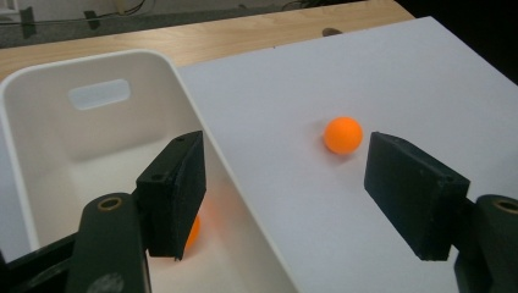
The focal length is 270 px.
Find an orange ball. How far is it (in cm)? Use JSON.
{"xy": [342, 133], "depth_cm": 27.6}
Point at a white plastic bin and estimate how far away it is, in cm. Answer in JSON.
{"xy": [98, 109], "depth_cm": 20.5}
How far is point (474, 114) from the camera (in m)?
0.396
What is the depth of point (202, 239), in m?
0.218
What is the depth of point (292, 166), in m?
0.278
